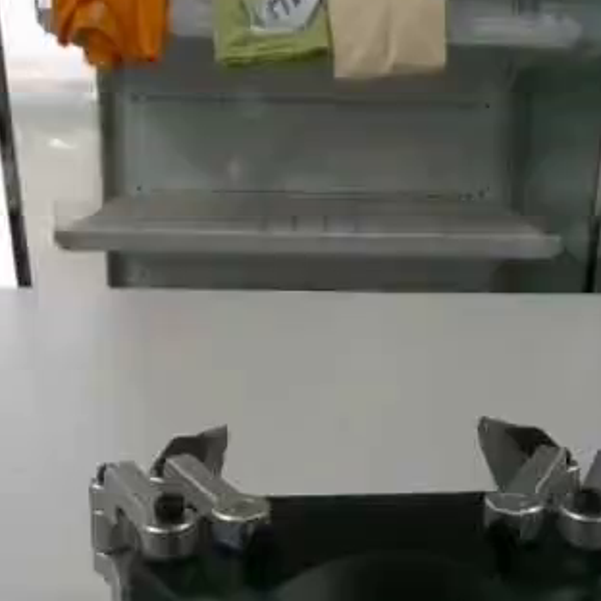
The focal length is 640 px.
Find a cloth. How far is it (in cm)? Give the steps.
Pixel: (388, 10)
Opposite edges: (332, 27), (445, 27)
Span in the image = 445 - 332 = 113 px
Real span ≈ 18.6 cm
Distance = focal length · real span / span in the image = 640 · 18.6 / 113 = 105.3 cm
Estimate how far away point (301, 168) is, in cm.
147.4
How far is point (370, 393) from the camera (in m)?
0.409
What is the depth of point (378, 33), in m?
1.039
